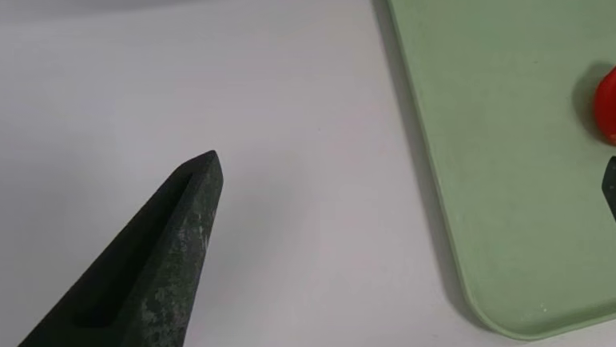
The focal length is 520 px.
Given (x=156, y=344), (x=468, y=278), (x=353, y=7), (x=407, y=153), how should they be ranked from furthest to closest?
(x=353, y=7), (x=407, y=153), (x=468, y=278), (x=156, y=344)

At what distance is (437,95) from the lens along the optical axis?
0.953 feet

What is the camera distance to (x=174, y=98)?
11.52 inches

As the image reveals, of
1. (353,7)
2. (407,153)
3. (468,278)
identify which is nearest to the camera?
(468,278)

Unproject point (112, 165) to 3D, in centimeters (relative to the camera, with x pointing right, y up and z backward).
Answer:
(-10.1, 0.4, -28.3)

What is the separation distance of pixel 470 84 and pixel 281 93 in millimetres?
109

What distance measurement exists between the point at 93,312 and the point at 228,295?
7.45 inches

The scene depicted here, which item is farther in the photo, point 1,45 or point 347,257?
point 1,45

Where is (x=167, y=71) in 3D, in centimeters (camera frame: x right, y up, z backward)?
(-7.6, 5.6, -29.7)

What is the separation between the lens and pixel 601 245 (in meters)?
0.268

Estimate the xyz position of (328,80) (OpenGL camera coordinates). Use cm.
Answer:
(1.3, 5.3, -29.6)

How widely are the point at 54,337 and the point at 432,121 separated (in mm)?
242

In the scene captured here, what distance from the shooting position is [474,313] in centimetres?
25.4

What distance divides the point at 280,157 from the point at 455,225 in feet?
0.334

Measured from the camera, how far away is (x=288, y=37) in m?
0.302

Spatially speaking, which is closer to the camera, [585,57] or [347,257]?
[347,257]

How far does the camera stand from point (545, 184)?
0.277 m

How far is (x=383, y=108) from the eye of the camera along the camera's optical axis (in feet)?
0.955

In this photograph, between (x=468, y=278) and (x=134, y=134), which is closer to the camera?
(x=468, y=278)

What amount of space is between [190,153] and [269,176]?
4.4 cm

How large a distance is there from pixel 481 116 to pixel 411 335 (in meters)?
0.128

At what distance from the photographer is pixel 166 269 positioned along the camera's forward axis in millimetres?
92

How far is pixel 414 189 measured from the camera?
27.9 centimetres
